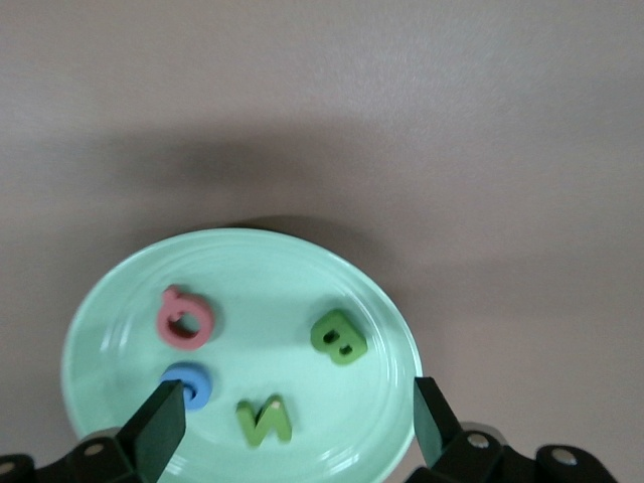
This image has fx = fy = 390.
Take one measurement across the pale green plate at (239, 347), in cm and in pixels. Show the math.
True size ≈ 18.9 cm
Edges: (62, 355), (419, 355)
Size in the image = 419 - 62 = 357 px
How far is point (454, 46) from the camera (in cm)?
18.7
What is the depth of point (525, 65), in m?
0.189
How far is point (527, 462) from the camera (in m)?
0.101
